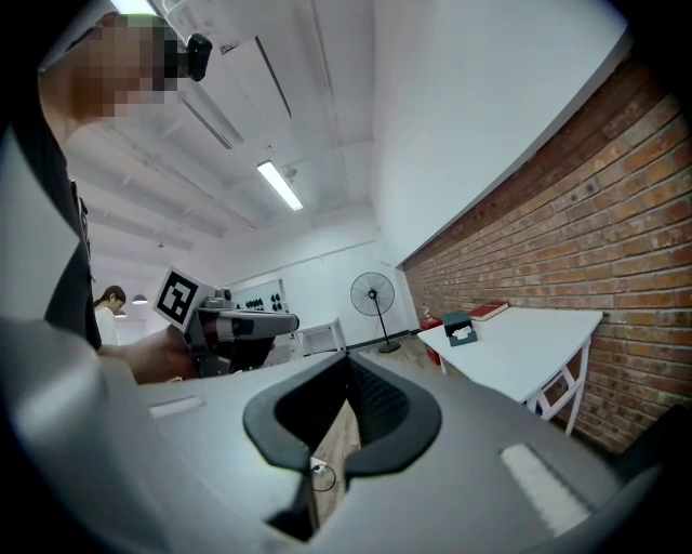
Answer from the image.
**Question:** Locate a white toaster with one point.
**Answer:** No white toaster in view

**Question:** How far into the scene is the point at x=308, y=280, counting from the camera (cm)?
**Answer:** 357

